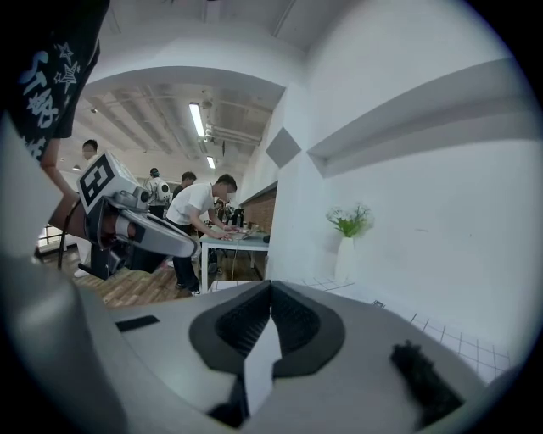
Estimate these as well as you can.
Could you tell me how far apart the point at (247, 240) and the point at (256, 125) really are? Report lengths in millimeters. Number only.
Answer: 2958
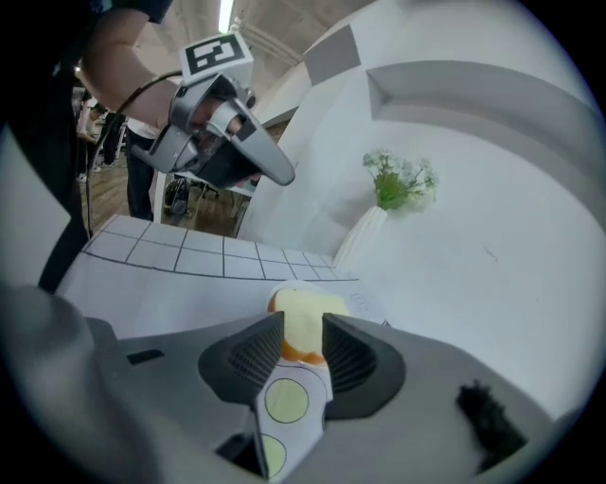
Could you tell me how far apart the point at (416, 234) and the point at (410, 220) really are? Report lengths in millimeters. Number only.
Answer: 44
